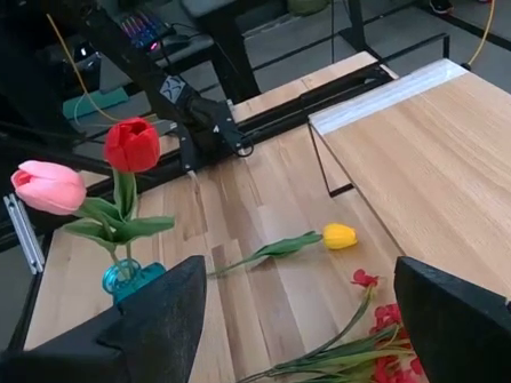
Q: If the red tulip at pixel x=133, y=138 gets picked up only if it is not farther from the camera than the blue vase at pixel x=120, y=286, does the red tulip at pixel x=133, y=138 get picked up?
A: Yes
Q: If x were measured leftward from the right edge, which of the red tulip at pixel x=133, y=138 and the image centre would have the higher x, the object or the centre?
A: The object
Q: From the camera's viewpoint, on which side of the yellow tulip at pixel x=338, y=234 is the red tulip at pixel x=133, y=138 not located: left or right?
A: Right
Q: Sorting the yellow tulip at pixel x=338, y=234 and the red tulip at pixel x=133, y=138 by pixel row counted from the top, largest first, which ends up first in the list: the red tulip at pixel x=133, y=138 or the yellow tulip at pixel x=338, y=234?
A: The yellow tulip
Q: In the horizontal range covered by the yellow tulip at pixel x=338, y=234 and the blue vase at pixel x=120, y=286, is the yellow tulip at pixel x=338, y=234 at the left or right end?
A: Right
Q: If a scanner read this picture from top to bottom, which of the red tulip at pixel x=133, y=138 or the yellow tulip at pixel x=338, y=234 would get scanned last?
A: The yellow tulip
